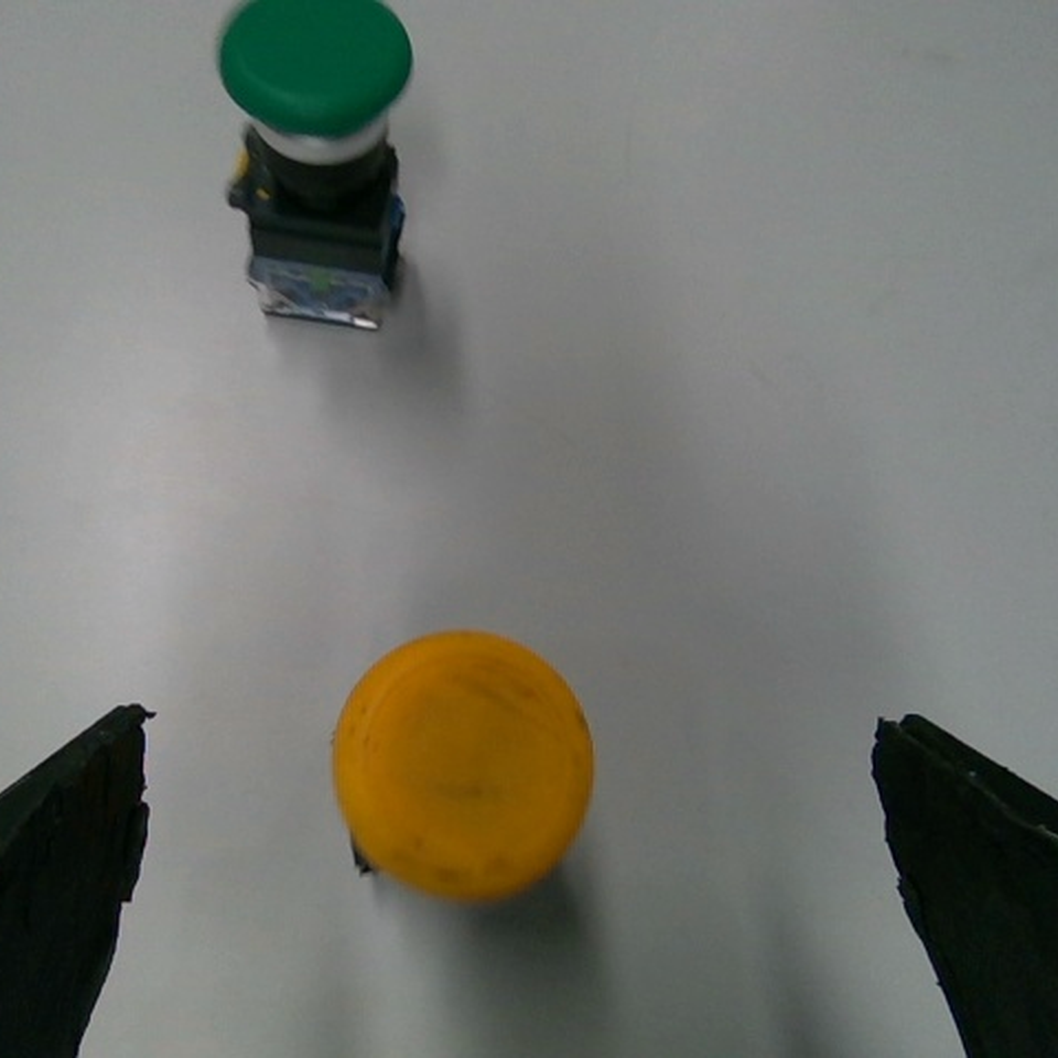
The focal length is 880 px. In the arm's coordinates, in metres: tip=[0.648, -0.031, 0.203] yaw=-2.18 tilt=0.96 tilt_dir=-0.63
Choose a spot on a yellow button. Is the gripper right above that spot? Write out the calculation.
Yellow button: pixel (463, 763)
Going straight down, the gripper lands at: (475, 770)
Error right in the picture ≈ -0.001 m
Error up in the picture ≈ 0.000 m
Picture right, in the arm's axes = (cos(yaw), sin(yaw)) = (cos(-2.18), sin(-2.18)) = (-0.572, -0.820)
Picture up, in the arm's axes = (-sin(yaw), cos(yaw)) = (0.820, -0.572)
Move = error right × picture right + error up × picture up = -0.001 × (-0.572, -0.820) + 0.000 × (0.820, -0.572) = (0.001, 0.001) m
Goal = tip + move = (0.648, -0.031) + (0.001, 0.001) = (0.649, -0.030) m
Distance to move = √(0.001² + 0.001²) = 0.001 m
Lined up (within 0.02 m)? 0.001 < 0.02, so yes
